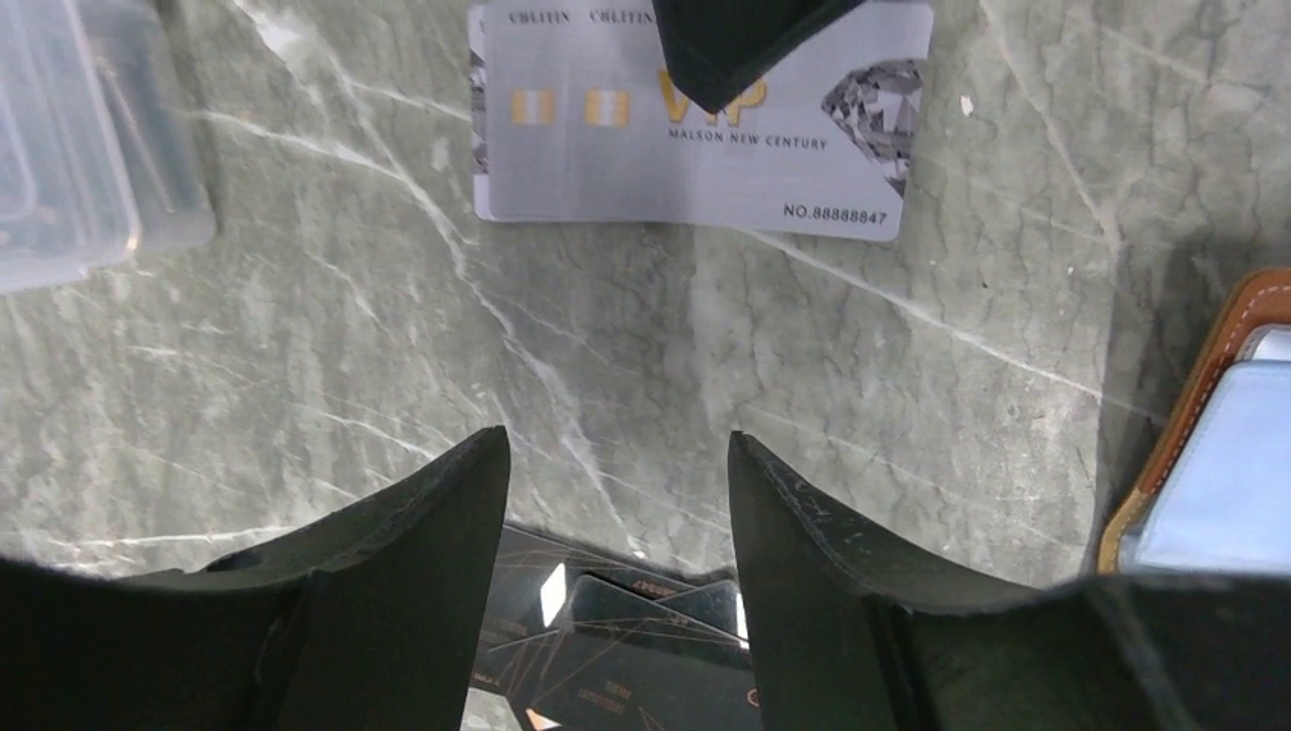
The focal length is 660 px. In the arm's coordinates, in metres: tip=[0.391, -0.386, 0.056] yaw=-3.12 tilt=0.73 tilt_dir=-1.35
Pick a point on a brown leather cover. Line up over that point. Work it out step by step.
Brown leather cover: at (1256, 305)
Spot straight below the gripper: (647, 408)
Gap right in the image ≈ 0.133 m
Gap up in the image ≈ 0.034 m
Image right, in the arm's axes = (cos(yaw), sin(yaw)) = (cos(-3.12), sin(-3.12)) = (-1.000, -0.022)
Image up, in the arm's axes = (-sin(yaw), cos(yaw)) = (0.022, -1.000)
Move = gap right * image right + gap up * image up = 0.133 * (-1.000, -0.022) + 0.034 * (0.022, -1.000) = (-0.132, -0.037) m
Target = tip + move = (0.391, -0.386) + (-0.132, -0.037) = (0.259, -0.423) m
Length of the move = sqrt((-0.132)^2 + (-0.037)^2) = 0.137 m
Lined up before the move (within 0.02 m)? 0.137 >= 0.02, so no
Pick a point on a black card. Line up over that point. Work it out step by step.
Black card: at (634, 669)
Spot straight below the gripper: (647, 408)
Gap right in the image ≈ -0.003 m
Gap up in the image ≈ -0.082 m
Image right, in the arm's axes = (cos(yaw), sin(yaw)) = (cos(-3.12), sin(-3.12)) = (-1.000, -0.022)
Image up, in the arm's axes = (-sin(yaw), cos(yaw)) = (0.022, -1.000)
Move = gap right * image right + gap up * image up = -0.003 * (-1.000, -0.022) + (-0.082) * (0.022, -1.000) = (0.001, 0.082) m
Target = tip + move = (0.391, -0.386) + (0.001, 0.082) = (0.392, -0.304) m
Length of the move = sqrt(0.001^2 + 0.082^2) = 0.082 m
Lined up before the move (within 0.02 m)? 0.082 >= 0.02, so no
